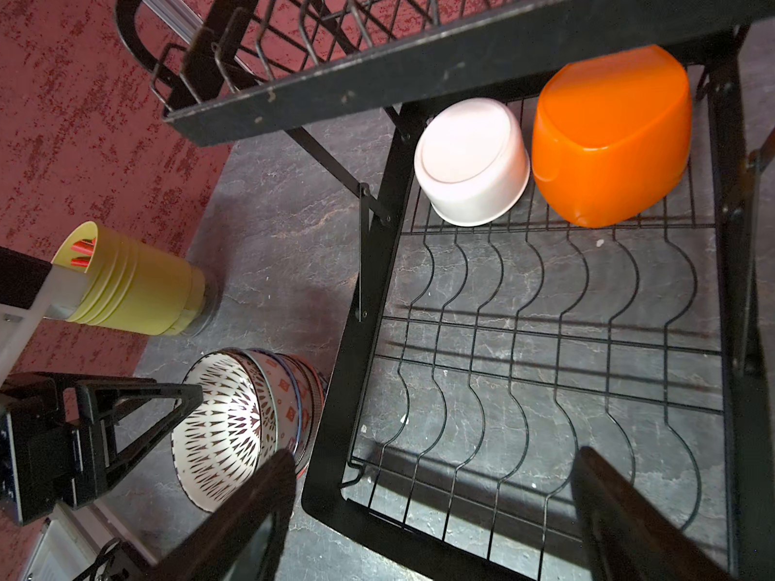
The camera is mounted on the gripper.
For the orange bowl near (x=613, y=119) to come late in a sideways sweep across the picture, which side should the sweep start on, right or left?
left
Does moving the dish rack near (x=536, y=337) to the image centre require decreasing its x-coordinate?
yes
